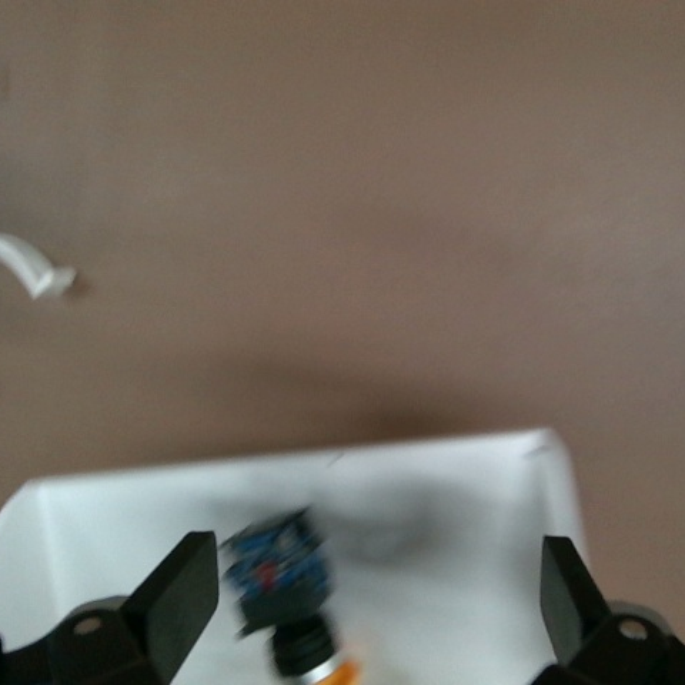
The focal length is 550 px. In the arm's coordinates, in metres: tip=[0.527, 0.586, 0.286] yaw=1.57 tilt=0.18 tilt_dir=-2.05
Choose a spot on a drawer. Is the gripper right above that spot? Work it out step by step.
Drawer: at (431, 485)
Where the gripper would land: (429, 461)
Error right in the picture: about 0.001 m
Error up in the picture: about -0.012 m
Picture right, in the arm's axes = (cos(yaw), sin(yaw)) = (cos(1.57), sin(1.57)) = (0.001, 1.000)
Picture up, in the arm's axes = (-sin(yaw), cos(yaw)) = (-1.000, 0.001)
Move = error right * picture right + error up * picture up = 0.001 * (0.001, 1.000) + (-0.012) * (-1.000, 0.001) = (0.012, 0.001) m
Goal = tip + move = (0.527, 0.586) + (0.012, 0.001) = (0.539, 0.587) m
Length of the move = sqrt(0.012^2 + 0.001^2) = 0.012 m
Lined up (within 0.02 m)? 0.012 < 0.02, so yes
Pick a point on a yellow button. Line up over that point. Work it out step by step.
Yellow button: at (291, 592)
Where the gripper would land: (429, 461)
Error right in the picture: about -0.058 m
Error up in the picture: about -0.053 m
Picture right, in the arm's axes = (cos(yaw), sin(yaw)) = (cos(1.57), sin(1.57)) = (0.001, 1.000)
Picture up, in the arm's axes = (-sin(yaw), cos(yaw)) = (-1.000, 0.001)
Move = error right * picture right + error up * picture up = -0.058 * (0.001, 1.000) + (-0.053) * (-1.000, 0.001) = (0.053, -0.058) m
Goal = tip + move = (0.527, 0.586) + (0.053, -0.058) = (0.580, 0.528) m
Length of the move = sqrt(0.053^2 + (-0.058)^2) = 0.079 m
Lined up before moving (within 0.02 m)? 0.079 >= 0.02, so no
